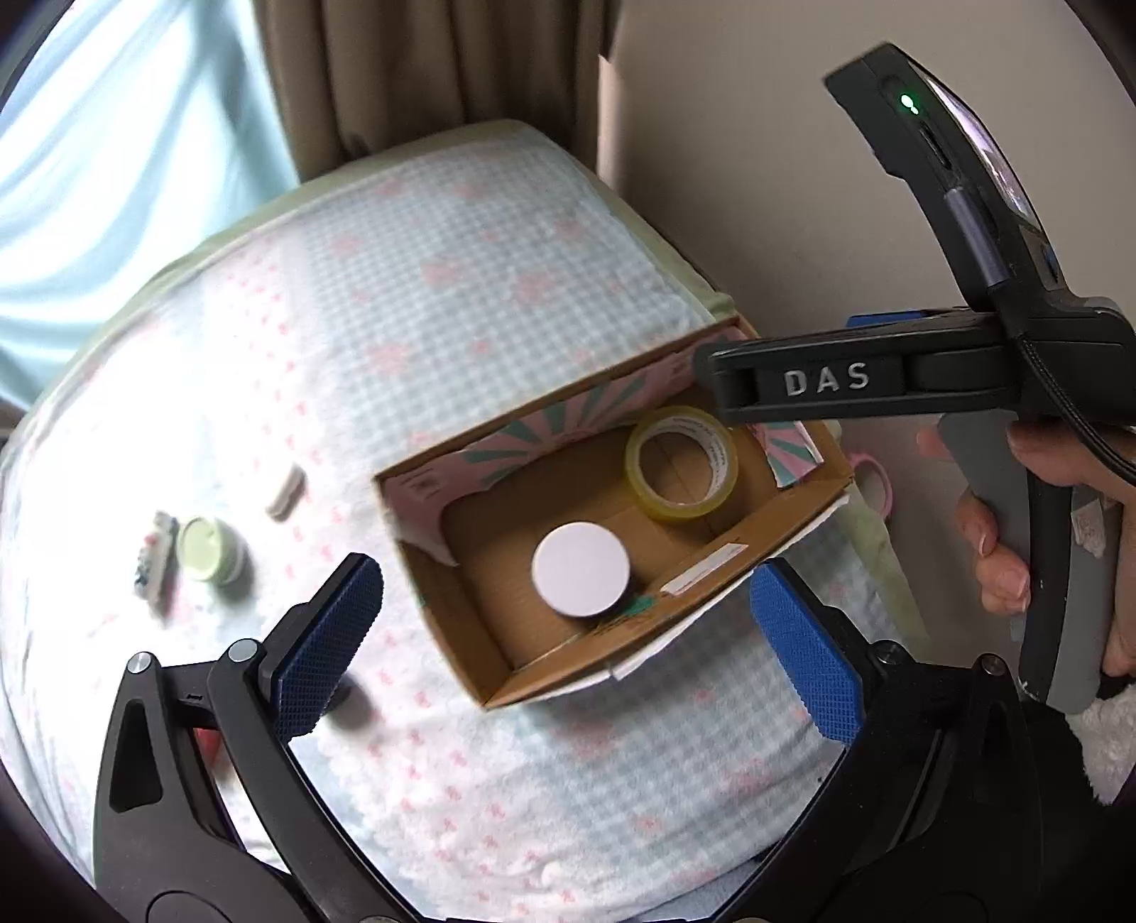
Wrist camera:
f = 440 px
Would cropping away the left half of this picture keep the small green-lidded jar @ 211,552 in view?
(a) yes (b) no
b
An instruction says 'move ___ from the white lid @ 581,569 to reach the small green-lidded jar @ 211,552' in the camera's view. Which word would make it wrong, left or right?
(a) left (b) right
b
